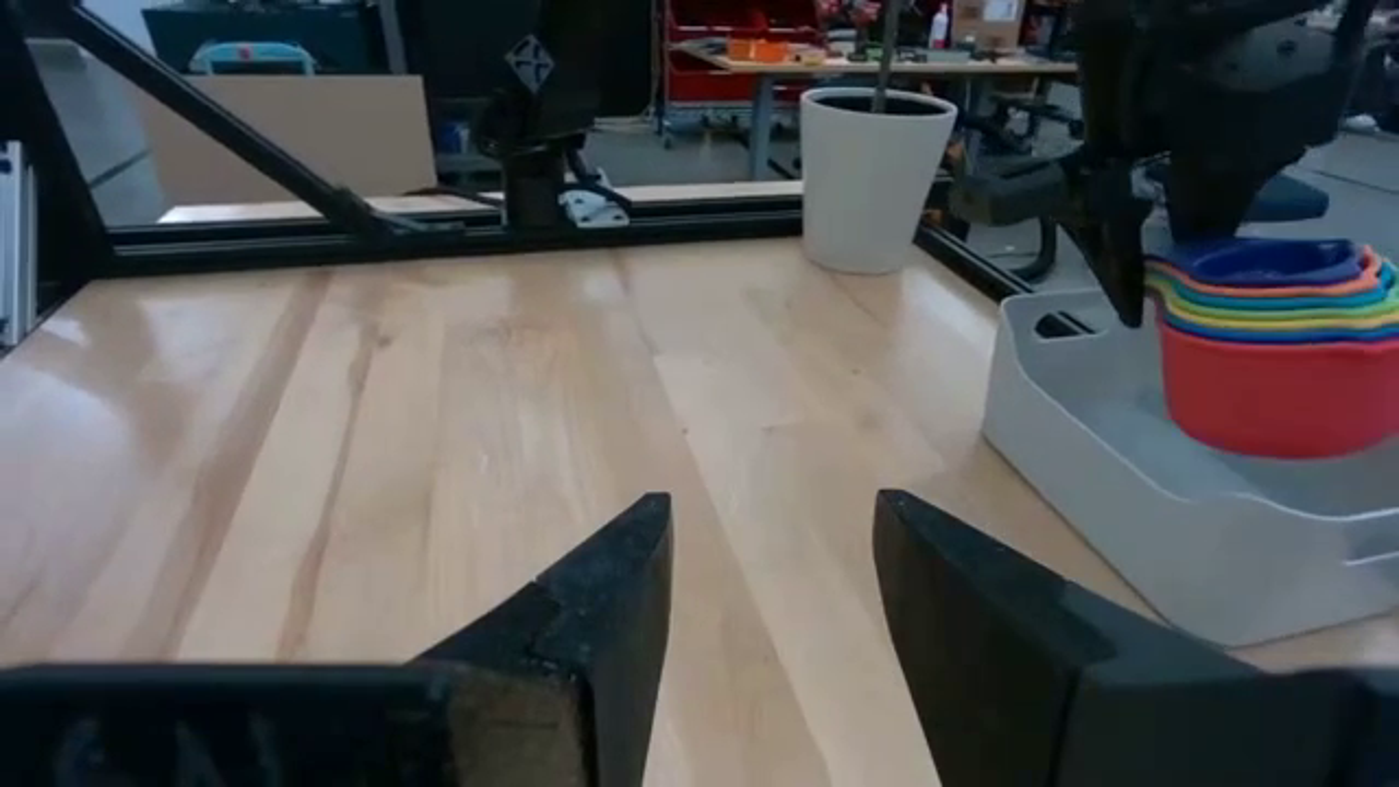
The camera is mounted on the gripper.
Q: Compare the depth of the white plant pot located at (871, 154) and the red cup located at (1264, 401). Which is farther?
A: white plant pot
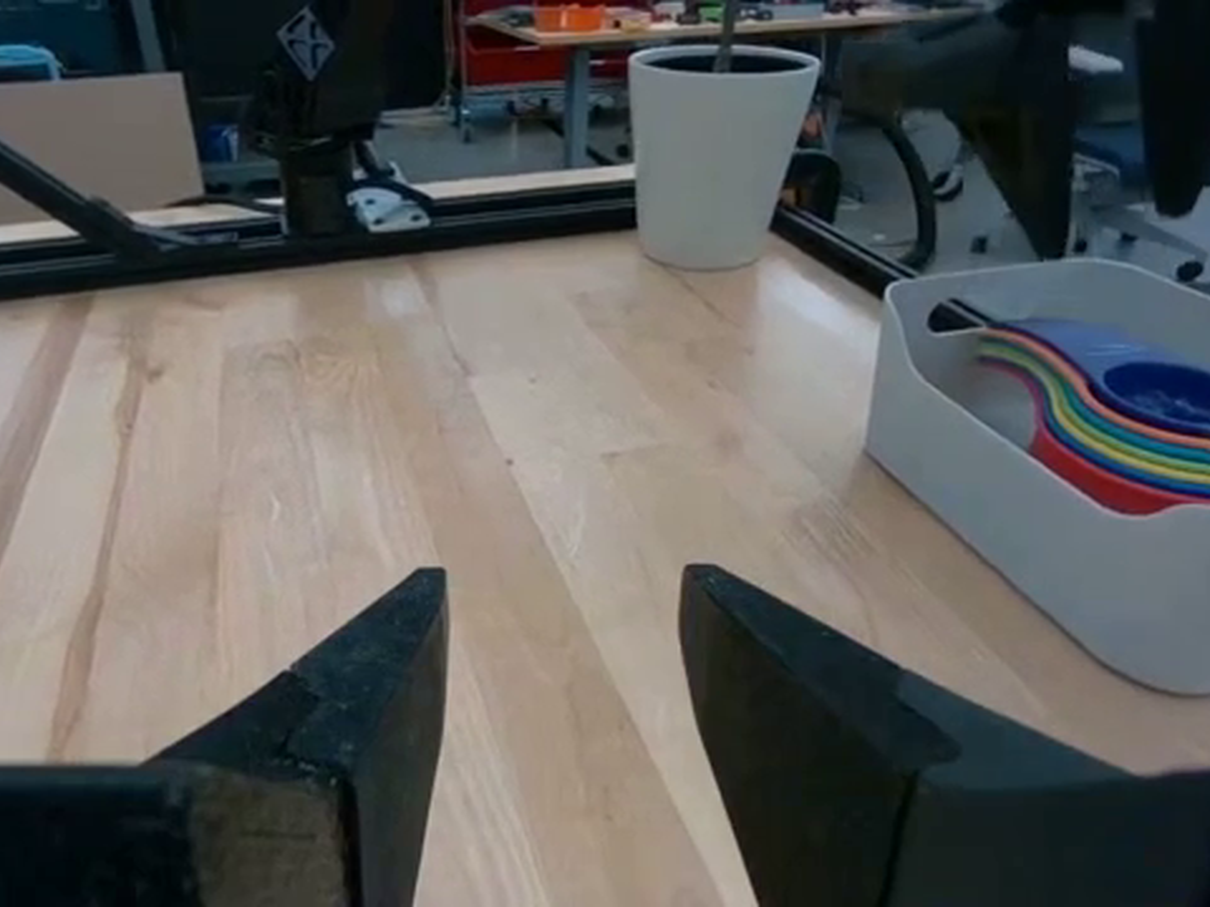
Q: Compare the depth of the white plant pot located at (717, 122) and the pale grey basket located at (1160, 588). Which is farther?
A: white plant pot
